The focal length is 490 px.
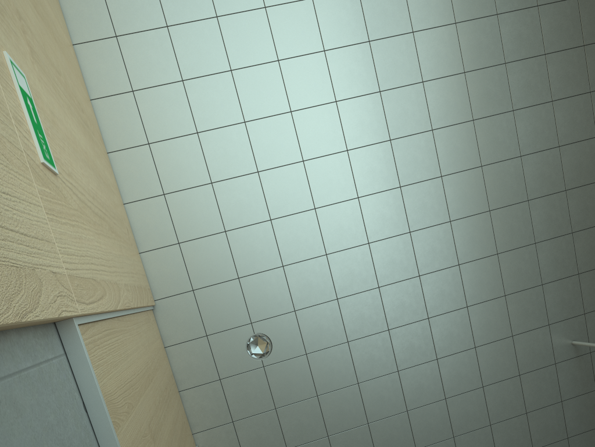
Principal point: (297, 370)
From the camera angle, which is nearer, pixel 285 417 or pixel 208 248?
pixel 208 248

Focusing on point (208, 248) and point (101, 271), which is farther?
point (208, 248)

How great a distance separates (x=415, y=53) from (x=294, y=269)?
170 cm

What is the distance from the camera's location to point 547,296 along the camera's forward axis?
3864 millimetres

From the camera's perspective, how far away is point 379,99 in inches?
135

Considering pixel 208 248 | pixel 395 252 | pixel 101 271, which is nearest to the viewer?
pixel 101 271

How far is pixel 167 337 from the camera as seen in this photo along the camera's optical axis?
3396 millimetres

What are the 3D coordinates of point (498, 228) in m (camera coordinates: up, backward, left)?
(1.07, -3.71, -1.51)

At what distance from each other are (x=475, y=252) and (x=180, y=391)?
2405 mm

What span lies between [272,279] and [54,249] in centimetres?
223

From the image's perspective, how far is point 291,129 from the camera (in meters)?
3.34

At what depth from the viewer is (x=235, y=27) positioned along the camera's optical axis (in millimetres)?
3190

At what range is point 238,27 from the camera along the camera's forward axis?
319 cm

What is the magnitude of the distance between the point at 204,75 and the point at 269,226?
102cm

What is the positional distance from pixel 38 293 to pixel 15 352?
0.14 meters

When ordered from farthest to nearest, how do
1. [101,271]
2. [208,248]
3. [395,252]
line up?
[395,252] > [208,248] > [101,271]

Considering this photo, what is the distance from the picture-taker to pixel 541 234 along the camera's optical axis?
378cm

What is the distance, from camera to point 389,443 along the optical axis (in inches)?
150

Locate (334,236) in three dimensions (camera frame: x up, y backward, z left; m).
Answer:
(0.96, -3.50, -0.27)

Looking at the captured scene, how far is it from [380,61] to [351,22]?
1.01 ft

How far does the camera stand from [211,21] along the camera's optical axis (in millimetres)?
3159

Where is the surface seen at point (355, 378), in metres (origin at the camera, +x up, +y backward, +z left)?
(-0.05, -3.68, -0.44)
